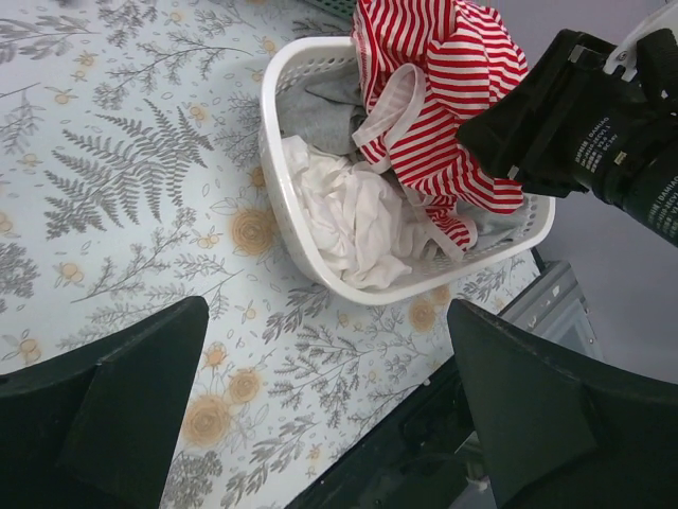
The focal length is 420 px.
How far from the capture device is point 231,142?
400mm

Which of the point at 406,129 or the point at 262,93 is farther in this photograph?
the point at 406,129

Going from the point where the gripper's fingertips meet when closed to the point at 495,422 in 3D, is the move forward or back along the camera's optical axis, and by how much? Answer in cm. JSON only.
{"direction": "back", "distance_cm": 4.1}

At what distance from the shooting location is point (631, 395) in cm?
6.5

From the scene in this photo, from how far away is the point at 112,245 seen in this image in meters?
0.336

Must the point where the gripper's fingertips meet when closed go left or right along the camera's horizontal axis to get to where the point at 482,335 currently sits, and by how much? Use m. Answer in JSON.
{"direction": "right", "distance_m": 0.045}

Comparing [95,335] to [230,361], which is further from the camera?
[230,361]

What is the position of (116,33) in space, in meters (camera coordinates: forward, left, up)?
(0.361, 0.189, 0.198)

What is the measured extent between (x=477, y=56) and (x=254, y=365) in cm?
32.0

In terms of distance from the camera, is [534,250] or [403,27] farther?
[534,250]

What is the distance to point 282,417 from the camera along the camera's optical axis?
385 mm

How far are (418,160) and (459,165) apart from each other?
0.125 ft

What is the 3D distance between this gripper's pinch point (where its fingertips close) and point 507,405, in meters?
0.068

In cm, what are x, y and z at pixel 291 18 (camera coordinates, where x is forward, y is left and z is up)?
(45.5, 4.3, 26.5)

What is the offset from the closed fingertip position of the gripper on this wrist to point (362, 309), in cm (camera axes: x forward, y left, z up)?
(29.6, -3.6, -3.6)

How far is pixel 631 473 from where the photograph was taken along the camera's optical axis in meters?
0.062

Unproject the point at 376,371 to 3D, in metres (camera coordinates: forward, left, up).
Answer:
(0.443, -0.049, -0.121)

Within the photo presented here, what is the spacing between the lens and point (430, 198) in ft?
1.449

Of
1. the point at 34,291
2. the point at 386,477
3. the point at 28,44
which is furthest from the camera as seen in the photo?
the point at 386,477

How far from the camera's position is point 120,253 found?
1.109 feet

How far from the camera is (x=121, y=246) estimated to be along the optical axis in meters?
0.339

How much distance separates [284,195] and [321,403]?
210 millimetres

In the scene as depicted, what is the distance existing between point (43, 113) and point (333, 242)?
0.251m

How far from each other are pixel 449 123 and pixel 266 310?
0.235 meters

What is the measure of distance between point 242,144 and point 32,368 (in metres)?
0.348

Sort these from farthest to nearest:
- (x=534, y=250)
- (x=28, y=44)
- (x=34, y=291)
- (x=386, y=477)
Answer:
(x=534, y=250) → (x=386, y=477) → (x=28, y=44) → (x=34, y=291)

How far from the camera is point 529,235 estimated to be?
1.551 feet
